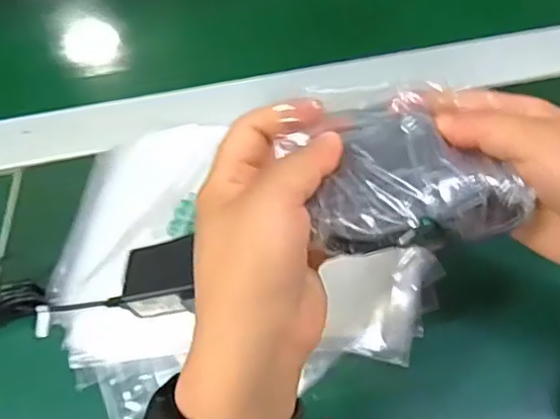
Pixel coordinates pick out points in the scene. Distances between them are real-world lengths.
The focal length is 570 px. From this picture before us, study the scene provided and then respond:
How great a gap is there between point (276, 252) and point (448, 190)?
79 millimetres

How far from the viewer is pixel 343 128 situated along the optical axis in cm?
26.9

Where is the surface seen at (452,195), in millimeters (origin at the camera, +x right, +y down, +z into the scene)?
(77, -6, 245)

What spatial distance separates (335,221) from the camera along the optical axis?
24.9cm

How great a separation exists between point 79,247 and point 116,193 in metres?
0.04

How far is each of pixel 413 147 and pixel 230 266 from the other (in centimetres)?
9.7

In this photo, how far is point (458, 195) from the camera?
244 mm

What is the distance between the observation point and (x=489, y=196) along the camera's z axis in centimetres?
24.5

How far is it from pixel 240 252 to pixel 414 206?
77 millimetres

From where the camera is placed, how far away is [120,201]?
44.7 cm

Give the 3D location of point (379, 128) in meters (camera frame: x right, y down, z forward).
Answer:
(0.048, -0.039, 0.266)

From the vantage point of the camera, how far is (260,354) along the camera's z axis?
0.23 metres

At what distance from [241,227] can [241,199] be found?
0.047 ft

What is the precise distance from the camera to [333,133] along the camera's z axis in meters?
0.27

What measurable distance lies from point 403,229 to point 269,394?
0.09m

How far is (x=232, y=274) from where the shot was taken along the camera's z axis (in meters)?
0.23

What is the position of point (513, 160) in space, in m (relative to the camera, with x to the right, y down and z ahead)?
(0.107, -0.022, 0.245)

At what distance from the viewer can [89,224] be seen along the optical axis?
441 millimetres
